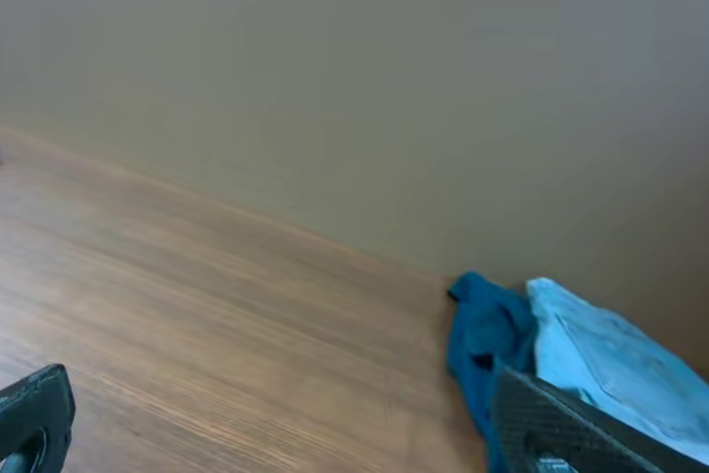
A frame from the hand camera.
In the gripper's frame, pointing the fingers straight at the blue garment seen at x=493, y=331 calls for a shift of 203 millimeters right and 211 millimeters down.
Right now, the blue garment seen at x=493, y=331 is 414 millimeters from the gripper tips.
